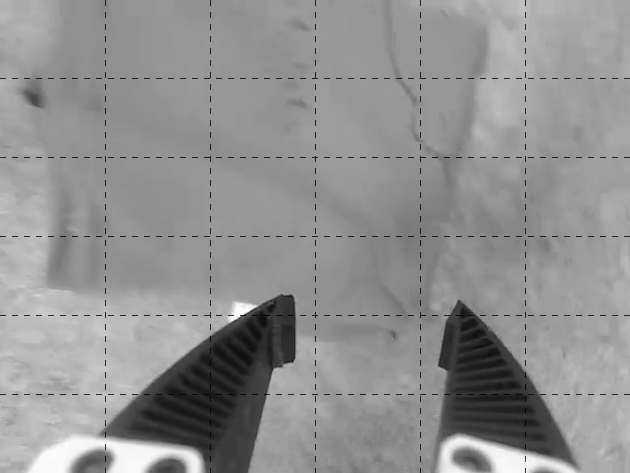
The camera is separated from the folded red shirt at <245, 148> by 20 cm.
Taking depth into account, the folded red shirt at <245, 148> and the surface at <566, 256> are 17 cm apart.
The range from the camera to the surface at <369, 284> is 22 cm.
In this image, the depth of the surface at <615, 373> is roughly 25 cm.
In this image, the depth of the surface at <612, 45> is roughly 20 cm.
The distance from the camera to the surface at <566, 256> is 23 cm.
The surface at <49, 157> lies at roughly 19 cm from the camera.
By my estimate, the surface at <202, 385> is 9 cm from the camera.
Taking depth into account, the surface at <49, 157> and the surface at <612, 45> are 26 cm apart.
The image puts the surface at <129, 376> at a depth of 22 cm.
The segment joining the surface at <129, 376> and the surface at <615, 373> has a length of 27 cm.
